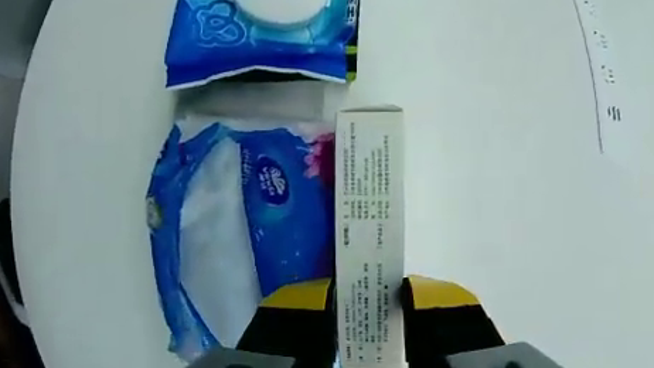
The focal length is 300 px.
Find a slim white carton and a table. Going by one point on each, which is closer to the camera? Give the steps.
Slim white carton: pixel (371, 238), depth ≈ 11.8 cm
Table: pixel (510, 125), depth ≈ 20.4 cm
Depths: 11.8 < 20.4
Closer to the camera: slim white carton
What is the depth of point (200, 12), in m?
0.135
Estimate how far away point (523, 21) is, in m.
0.222
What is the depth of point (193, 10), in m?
0.134
